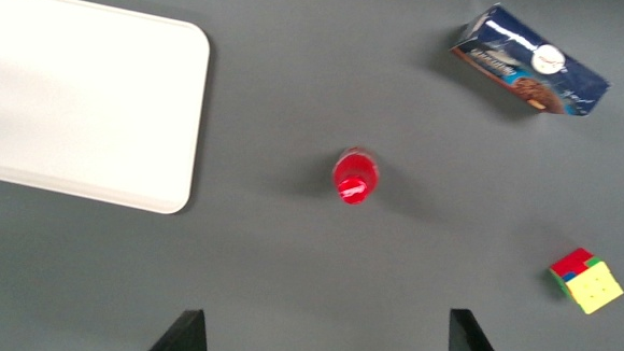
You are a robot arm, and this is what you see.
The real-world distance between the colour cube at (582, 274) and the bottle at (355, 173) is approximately thirty-six centimetres.
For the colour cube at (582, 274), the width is six centimetres.
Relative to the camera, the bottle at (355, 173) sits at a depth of forty-two centimetres.
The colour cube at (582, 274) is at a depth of fifty-five centimetres.
